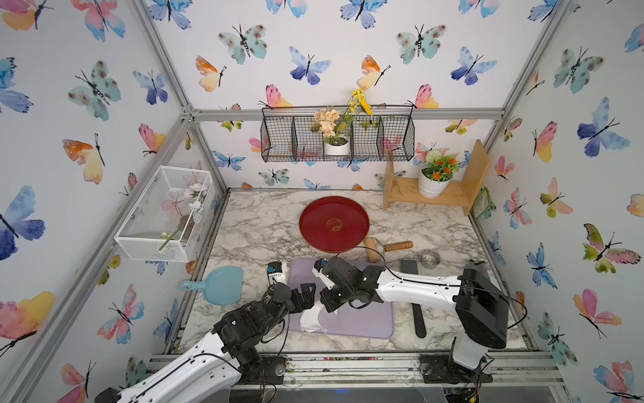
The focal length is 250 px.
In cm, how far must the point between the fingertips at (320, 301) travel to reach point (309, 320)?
8.6
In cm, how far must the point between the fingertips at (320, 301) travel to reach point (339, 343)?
14.4
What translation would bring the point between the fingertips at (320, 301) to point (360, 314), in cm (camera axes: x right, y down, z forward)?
13.1, 6.0, 3.9
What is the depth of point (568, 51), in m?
0.718
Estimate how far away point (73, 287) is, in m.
0.507
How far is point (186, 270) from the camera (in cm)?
97.4
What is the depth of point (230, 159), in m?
1.144
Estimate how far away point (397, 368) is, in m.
0.764
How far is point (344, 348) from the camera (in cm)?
80.0
